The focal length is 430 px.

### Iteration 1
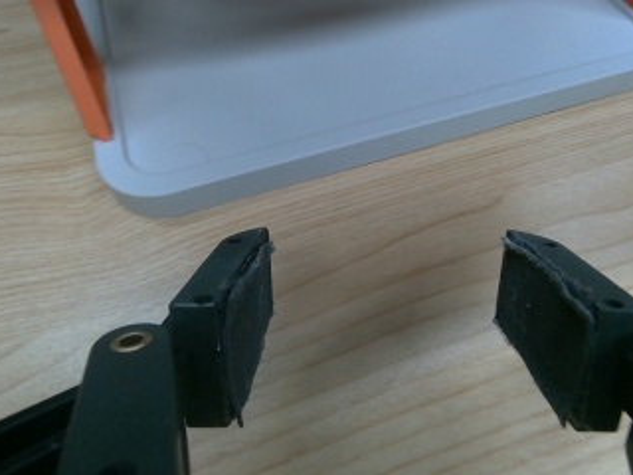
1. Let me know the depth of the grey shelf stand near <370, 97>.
About 16.7 cm

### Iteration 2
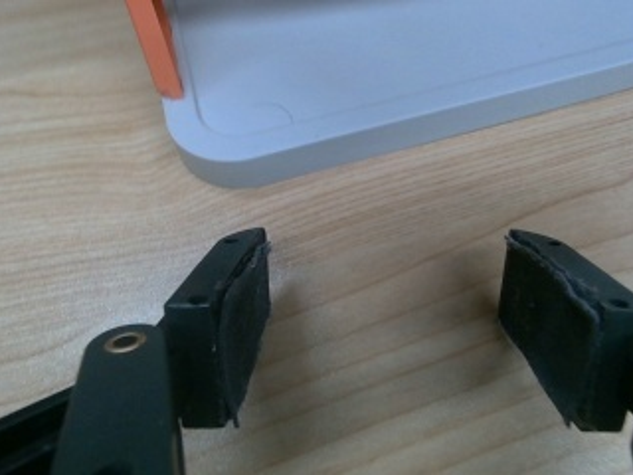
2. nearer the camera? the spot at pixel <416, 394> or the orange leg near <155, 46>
The spot at pixel <416, 394>
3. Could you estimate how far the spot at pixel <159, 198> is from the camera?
About 12.8 cm
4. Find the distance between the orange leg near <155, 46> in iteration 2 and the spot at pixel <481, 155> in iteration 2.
About 10.0 cm

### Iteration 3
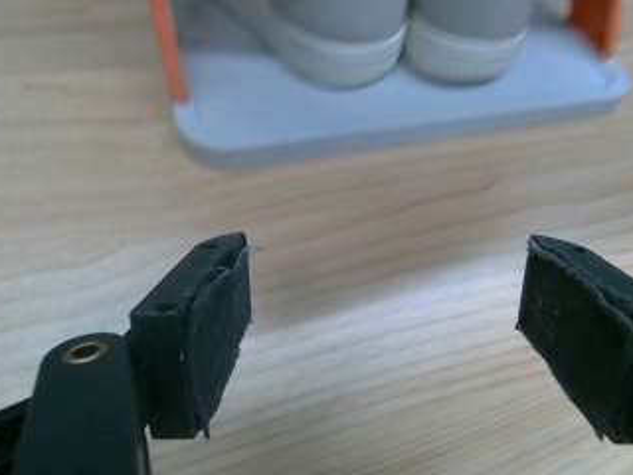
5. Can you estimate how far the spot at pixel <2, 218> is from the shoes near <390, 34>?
About 17.1 cm
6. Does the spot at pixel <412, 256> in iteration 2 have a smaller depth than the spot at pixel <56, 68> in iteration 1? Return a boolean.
True
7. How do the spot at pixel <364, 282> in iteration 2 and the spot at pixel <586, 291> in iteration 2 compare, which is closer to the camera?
The spot at pixel <586, 291> in iteration 2
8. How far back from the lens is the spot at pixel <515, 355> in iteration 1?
About 12.2 cm
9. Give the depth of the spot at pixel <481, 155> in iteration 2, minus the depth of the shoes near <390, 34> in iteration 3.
-6.3 cm
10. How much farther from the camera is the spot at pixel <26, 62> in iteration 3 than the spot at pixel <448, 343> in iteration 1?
8.1 cm
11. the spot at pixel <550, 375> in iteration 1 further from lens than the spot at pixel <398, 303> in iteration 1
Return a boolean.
False
